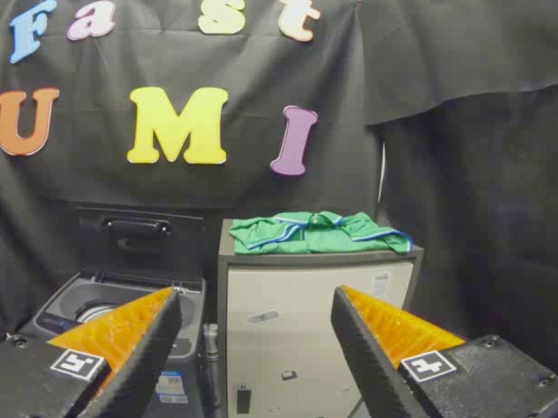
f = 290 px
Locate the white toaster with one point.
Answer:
Not visible
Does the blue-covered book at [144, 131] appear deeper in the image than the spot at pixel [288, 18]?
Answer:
Not found
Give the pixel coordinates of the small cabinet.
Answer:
[300, 357]
